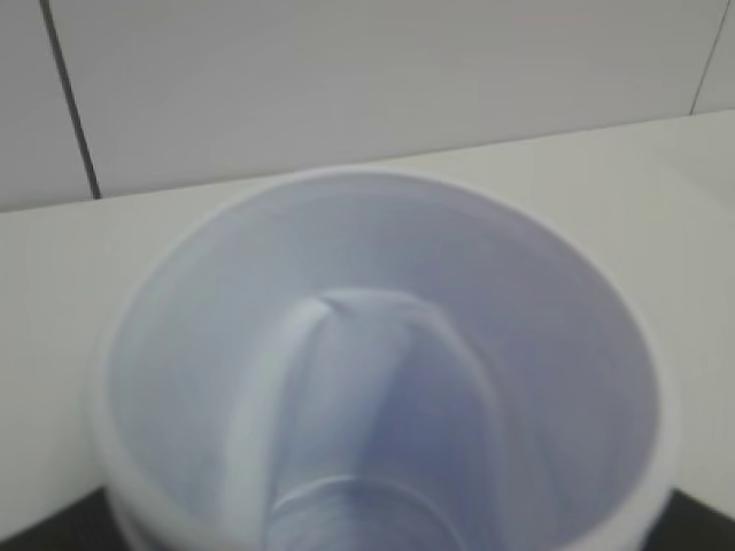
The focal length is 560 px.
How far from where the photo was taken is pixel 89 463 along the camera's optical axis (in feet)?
0.57

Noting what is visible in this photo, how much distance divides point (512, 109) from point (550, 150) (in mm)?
36

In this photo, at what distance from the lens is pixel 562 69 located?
0.35 m

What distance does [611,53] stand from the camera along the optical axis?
1.177 ft

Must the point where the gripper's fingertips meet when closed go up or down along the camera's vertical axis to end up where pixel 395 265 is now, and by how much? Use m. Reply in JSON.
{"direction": "up", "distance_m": 0.030}

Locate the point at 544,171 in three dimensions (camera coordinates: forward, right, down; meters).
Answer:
(0.338, 0.105, -0.051)

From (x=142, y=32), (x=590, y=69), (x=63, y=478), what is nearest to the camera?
(x=63, y=478)

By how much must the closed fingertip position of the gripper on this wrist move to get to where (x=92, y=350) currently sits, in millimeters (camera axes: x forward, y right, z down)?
(89, -104, 3)

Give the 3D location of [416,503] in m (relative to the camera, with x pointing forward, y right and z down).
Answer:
(0.145, 0.012, 0.063)

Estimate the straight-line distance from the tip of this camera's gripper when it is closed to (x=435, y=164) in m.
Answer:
0.24

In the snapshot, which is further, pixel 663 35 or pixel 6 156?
pixel 663 35

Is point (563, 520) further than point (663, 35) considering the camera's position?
No

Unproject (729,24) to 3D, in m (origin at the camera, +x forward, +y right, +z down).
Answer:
(0.378, 0.240, -0.155)

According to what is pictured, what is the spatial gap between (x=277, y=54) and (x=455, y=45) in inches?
3.97

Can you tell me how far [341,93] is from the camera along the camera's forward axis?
314 mm

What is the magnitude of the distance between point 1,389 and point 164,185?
146 millimetres

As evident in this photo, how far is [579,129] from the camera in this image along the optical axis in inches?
15.24

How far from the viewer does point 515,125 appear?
0.37 metres

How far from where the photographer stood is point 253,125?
30.9 centimetres

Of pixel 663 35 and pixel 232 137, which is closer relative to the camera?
pixel 232 137

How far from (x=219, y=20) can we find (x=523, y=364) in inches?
9.41

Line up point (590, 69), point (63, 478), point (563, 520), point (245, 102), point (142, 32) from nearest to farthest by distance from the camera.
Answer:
point (563, 520), point (63, 478), point (142, 32), point (245, 102), point (590, 69)

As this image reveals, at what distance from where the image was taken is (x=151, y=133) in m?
0.29

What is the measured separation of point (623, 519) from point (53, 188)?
12.04 inches

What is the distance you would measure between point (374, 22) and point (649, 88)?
0.21 m

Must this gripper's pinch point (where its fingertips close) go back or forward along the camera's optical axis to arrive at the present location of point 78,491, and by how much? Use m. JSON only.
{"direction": "forward", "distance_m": 0.045}

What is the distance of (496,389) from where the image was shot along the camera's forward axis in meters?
0.11
